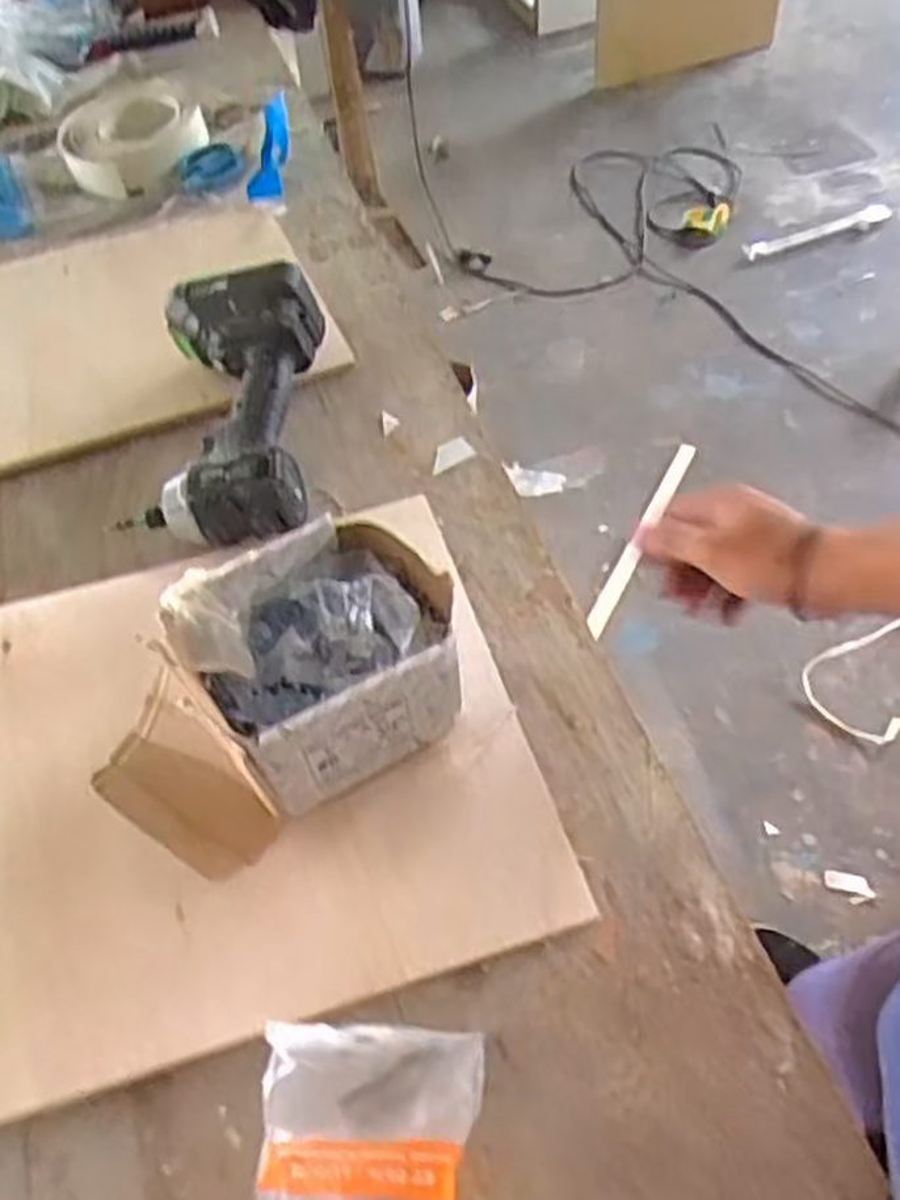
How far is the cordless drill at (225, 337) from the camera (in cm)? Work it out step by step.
Edges: (263, 264), (207, 546)
Actual span ≈ 22.9 cm
Apparent span = √((263 - 207)² + (546 - 264)²) = 288 px
Focal length ≈ 940 px
Depth = focal length × actual span / apparent span = 940 × 22.9 / 288 = 74.7 cm
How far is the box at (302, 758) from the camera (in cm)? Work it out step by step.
Edges: (102, 799), (451, 571)
Actual span ≈ 25.8 cm
Apparent span = √((451 - 102)² + (799 - 571)²) = 417 px
Depth = focal length × actual span / apparent span = 940 × 25.8 / 417 = 58.2 cm
